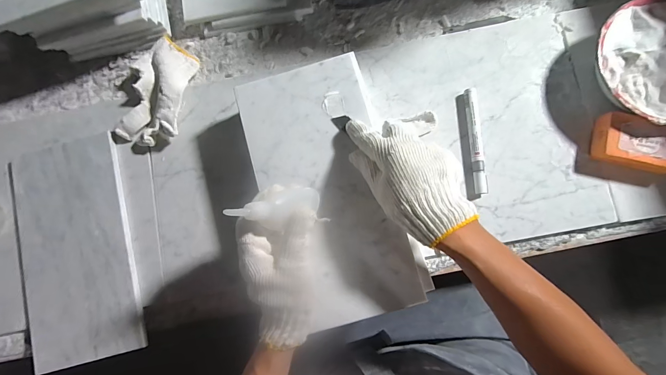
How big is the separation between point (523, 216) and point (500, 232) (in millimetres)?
36

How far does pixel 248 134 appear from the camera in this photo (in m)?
0.378

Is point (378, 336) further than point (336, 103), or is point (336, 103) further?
point (378, 336)

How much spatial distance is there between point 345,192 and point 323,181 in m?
0.029

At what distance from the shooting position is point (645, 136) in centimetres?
39.0

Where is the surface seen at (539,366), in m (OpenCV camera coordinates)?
(0.189, 0.164, 0.287)

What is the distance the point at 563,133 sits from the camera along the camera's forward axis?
427mm

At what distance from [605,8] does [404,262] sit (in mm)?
477

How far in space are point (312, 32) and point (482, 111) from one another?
0.909ft

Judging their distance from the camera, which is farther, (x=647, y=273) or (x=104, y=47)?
(x=647, y=273)

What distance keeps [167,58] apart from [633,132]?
2.083 feet

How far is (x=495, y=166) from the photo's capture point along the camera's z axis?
16.76 inches

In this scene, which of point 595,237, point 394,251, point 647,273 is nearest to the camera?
point 394,251

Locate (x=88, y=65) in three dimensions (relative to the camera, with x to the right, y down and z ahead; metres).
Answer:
(-0.388, -0.193, 0.497)

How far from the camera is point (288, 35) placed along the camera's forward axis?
1.579 feet

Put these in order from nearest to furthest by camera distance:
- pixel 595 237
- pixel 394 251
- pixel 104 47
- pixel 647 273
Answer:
pixel 394 251 → pixel 595 237 → pixel 104 47 → pixel 647 273

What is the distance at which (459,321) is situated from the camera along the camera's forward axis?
0.463m

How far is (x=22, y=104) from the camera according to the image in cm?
49.2

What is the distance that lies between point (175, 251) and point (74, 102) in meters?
0.293

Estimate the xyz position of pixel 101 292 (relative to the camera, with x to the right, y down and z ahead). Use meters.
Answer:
(-0.315, 0.142, 0.426)

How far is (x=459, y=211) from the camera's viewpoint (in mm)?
283

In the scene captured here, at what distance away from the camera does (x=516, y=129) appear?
0.431 m
